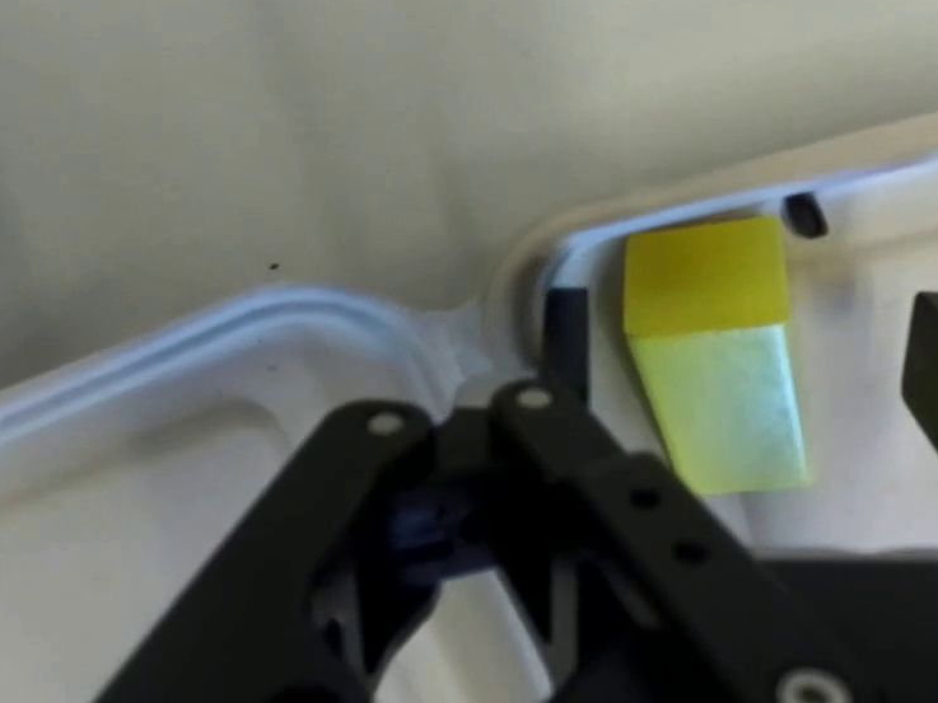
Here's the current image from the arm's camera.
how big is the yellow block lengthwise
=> around 54 mm
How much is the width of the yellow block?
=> around 28 mm
